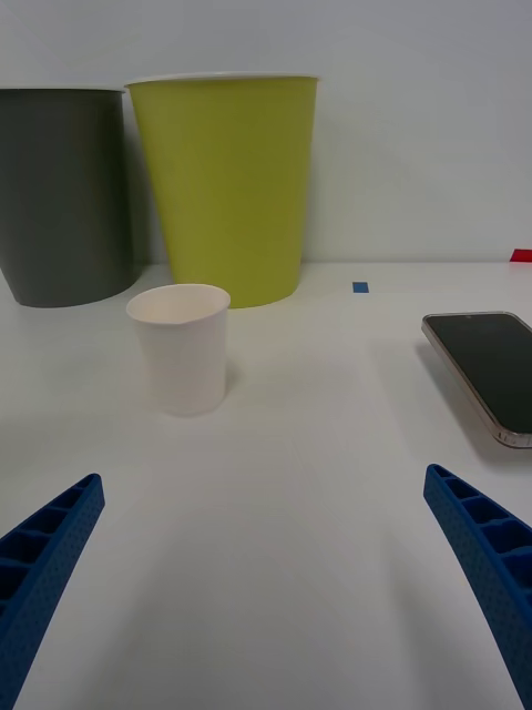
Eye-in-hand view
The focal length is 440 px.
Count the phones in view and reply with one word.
One
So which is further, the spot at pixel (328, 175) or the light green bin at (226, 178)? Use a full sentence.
In this photo, of the spot at pixel (328, 175) and the light green bin at (226, 178), the more distant one is the spot at pixel (328, 175).
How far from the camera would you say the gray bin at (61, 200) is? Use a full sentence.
The gray bin at (61, 200) sits 464 mm from the camera.
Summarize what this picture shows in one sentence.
Two blue gripper fingers reach over a white surface holding a small white cup, a dark phone, and a dark gray and a yellow-green bin near the wall.
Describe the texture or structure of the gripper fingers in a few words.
ribbed, with hollow gaps
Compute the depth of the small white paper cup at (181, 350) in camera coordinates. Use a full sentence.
The small white paper cup at (181, 350) lies at roughly 287 mm from the camera.
